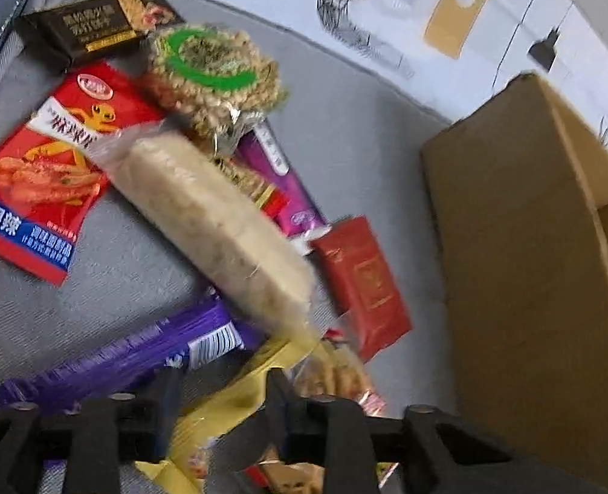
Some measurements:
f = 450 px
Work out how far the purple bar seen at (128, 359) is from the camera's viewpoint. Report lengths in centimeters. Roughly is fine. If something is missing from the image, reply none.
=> Approx. 15 centimetres
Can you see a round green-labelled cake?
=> Yes
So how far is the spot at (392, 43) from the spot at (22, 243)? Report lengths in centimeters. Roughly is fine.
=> Approx. 44 centimetres
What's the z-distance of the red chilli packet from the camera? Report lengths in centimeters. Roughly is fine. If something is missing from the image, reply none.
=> Approx. 18 centimetres
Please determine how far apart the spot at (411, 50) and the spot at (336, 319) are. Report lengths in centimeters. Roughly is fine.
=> Approx. 37 centimetres
